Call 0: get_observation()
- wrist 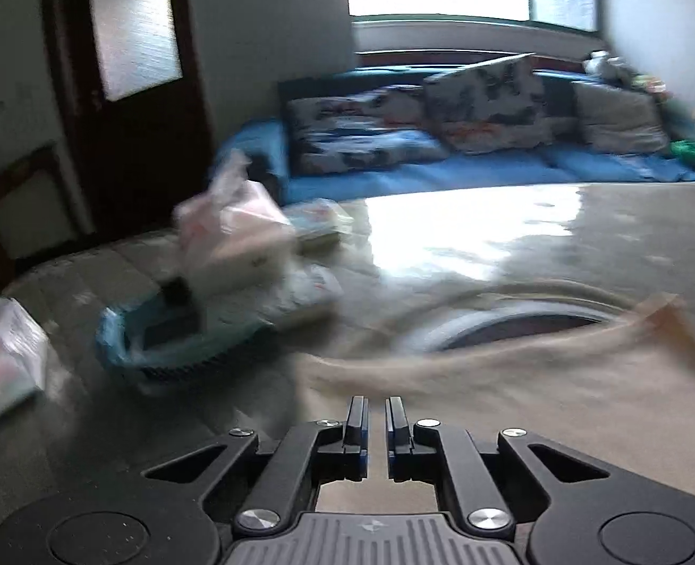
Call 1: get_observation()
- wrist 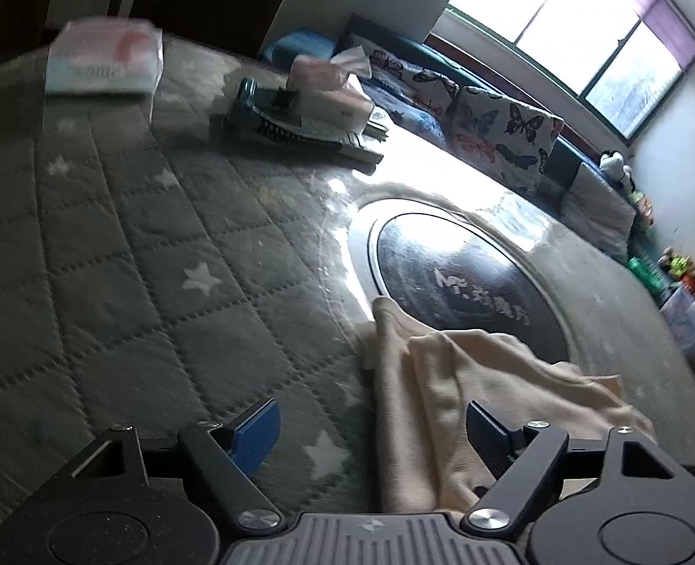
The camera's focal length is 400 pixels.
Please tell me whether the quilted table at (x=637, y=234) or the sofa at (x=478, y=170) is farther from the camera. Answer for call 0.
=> the sofa
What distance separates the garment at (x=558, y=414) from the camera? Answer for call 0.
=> 17.7 cm
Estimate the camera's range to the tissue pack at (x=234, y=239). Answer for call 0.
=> 26.5 cm
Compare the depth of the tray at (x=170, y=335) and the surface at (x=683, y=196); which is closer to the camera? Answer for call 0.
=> the tray at (x=170, y=335)
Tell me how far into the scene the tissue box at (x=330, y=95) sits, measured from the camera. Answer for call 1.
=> 38.7 cm
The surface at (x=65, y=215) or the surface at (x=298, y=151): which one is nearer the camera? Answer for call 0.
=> the surface at (x=298, y=151)
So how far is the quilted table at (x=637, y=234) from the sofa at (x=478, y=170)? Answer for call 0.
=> 118.9 cm
